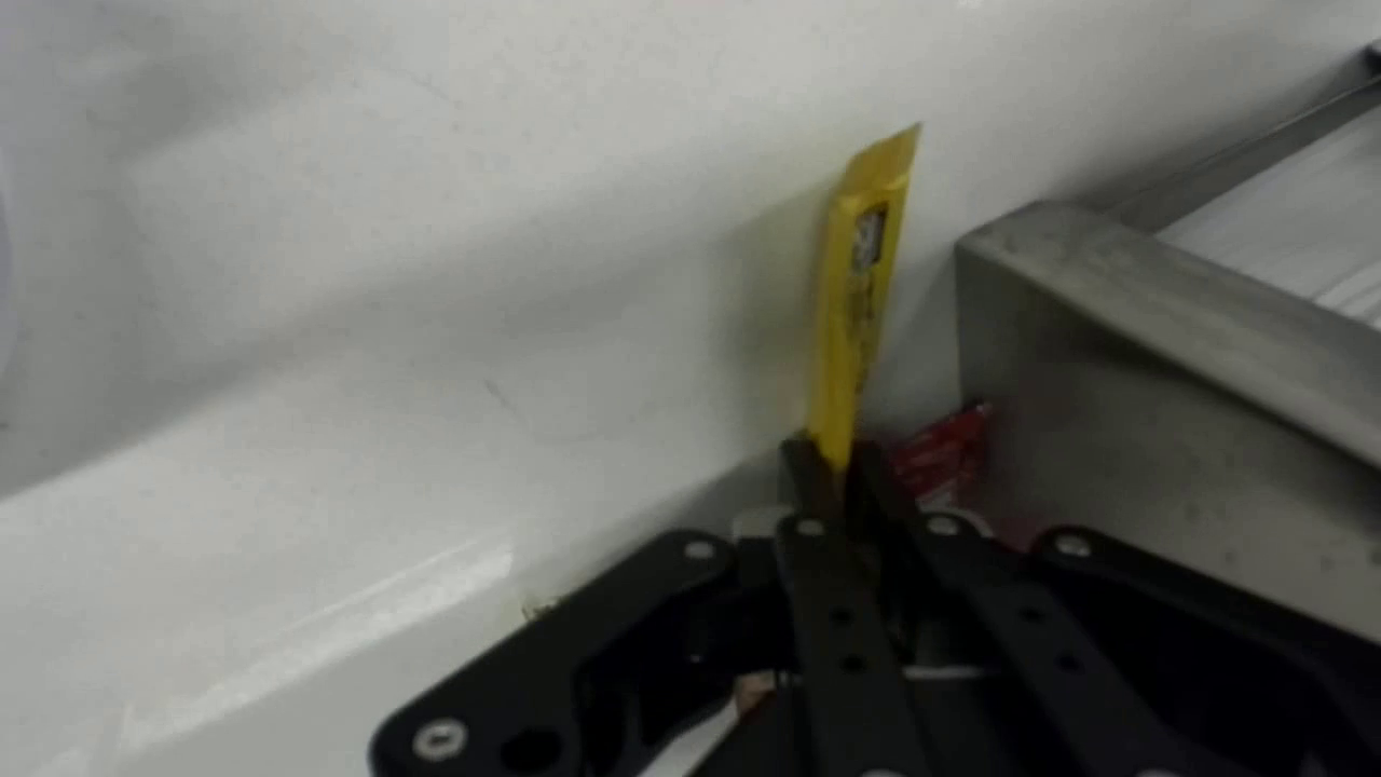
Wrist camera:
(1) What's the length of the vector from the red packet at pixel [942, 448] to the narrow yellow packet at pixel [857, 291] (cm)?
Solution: approximately 5.8 cm
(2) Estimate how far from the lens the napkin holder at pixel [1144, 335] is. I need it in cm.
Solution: approximately 13.3 cm
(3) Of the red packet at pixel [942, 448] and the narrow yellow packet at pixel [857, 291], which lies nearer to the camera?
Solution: the narrow yellow packet
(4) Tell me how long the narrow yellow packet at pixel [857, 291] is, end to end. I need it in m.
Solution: approximately 0.061 m
